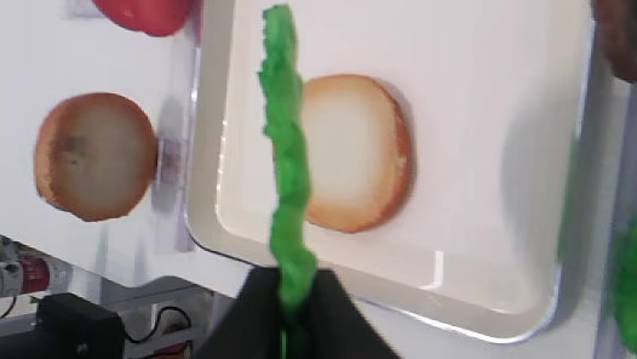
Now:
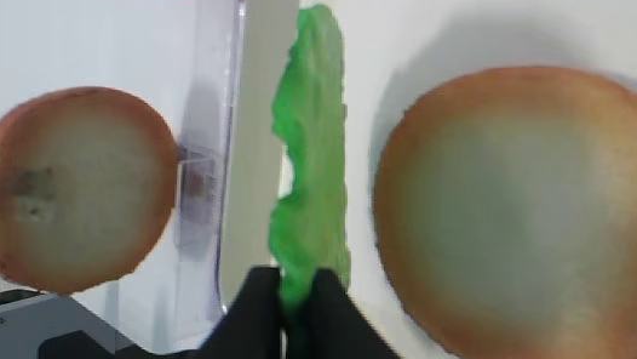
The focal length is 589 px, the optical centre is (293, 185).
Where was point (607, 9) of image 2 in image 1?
[374, 48]
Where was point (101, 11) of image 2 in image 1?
[102, 56]
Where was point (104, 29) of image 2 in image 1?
[104, 68]
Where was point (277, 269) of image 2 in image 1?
on the gripper
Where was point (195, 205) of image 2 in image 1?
[167, 173]
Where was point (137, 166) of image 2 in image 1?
[132, 144]
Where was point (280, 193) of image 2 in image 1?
[221, 158]
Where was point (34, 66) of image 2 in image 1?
[46, 95]
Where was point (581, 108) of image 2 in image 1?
[360, 90]
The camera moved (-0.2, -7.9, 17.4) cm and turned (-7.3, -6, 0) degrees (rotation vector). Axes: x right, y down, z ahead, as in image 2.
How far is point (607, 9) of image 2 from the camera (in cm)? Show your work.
Same point in image 1: (374, 48)
Lens distortion: small
With the camera's turn undone = (374, 48) rotated by (7.3, 6, 0) degrees = (443, -38)
Parallax in x = 443 - 607 = -164 px
Pixels from centre = 443 - 293 = 150 px
Depth = (focal length * move right - pixels from centre * move ahead) / parallax = (589 * (-0.2) - 150 * 17.4) / (-164) = (-117.8 - 2610) / (-164) = -2727.8 / (-164) = 16.6 cm
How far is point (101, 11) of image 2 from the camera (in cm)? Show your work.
Same point in image 1: (102, 56)
Lens distortion: small
With the camera's turn undone = (102, 56) rotated by (7.3, 6, 0) degrees = (163, -20)
Parallax in x = 163 - 101 = 62 px
Pixels from centre = 163 - 293 = -130 px
Depth = (focal length * move right - pixels from centre * move ahead) / parallax = (589 * (-0.2) - (-130) * 17.4) / 62 = (-117.8 - (-2262)) / 62 = 2144.2 / 62 = 34.6 cm
